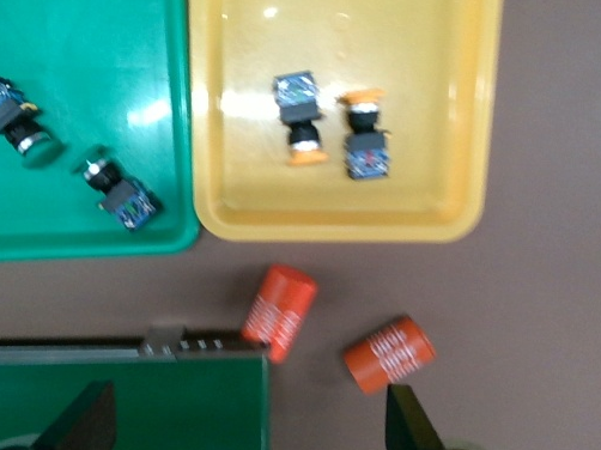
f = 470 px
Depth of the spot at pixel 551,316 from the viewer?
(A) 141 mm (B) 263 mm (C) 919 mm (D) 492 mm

(D) 492 mm

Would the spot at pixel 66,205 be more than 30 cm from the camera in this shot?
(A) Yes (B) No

(A) Yes

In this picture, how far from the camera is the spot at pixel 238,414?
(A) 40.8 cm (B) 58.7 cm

(A) 40.8 cm

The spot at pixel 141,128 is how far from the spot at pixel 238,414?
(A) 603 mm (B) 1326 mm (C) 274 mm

(C) 274 mm

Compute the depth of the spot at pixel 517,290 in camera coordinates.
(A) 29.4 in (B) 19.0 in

(B) 19.0 in

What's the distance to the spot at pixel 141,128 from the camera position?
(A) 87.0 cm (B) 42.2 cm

(B) 42.2 cm

